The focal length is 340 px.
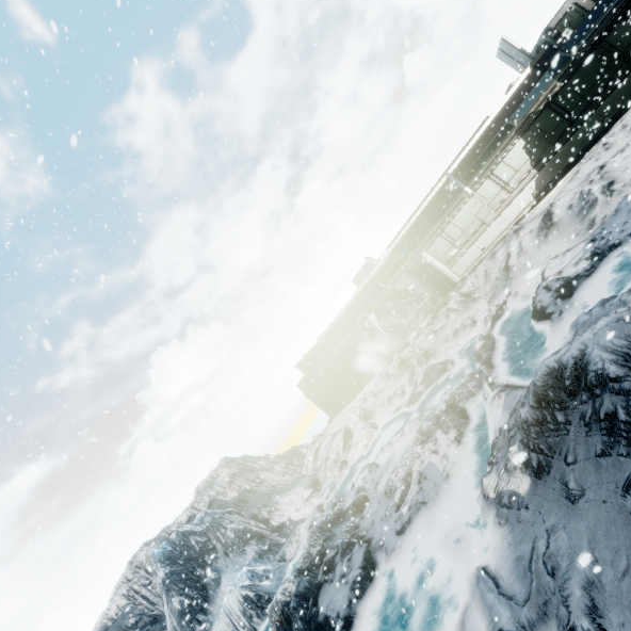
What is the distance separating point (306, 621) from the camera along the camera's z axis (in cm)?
949

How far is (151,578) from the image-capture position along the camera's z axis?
20.5 m

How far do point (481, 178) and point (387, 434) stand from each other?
14040 millimetres

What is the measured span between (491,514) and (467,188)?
16311mm

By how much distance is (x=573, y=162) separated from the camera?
15961 mm

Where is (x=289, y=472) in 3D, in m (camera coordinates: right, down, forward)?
(-1.76, 10.86, 23.54)

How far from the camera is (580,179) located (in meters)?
14.0

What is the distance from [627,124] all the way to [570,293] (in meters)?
9.47

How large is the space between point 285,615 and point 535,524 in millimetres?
8459

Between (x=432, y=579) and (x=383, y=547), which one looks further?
(x=383, y=547)

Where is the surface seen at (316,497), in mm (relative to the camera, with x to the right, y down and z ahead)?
(66, 9867, 18484)

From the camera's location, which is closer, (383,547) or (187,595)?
(383,547)

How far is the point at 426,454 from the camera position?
1041cm

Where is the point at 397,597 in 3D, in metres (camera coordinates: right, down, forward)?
(1.92, 6.58, 7.93)

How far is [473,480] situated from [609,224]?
910cm

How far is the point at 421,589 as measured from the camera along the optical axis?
7.44m

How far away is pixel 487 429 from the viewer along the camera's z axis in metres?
9.45

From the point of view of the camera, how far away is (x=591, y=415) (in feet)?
16.7

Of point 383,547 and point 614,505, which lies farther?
point 383,547

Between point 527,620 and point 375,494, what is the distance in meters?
7.74

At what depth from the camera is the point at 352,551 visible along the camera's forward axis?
1000cm

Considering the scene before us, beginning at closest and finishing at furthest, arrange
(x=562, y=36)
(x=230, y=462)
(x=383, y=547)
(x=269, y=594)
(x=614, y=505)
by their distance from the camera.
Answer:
(x=614, y=505), (x=383, y=547), (x=269, y=594), (x=562, y=36), (x=230, y=462)

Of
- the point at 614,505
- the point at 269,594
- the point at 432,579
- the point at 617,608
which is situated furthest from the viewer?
the point at 269,594
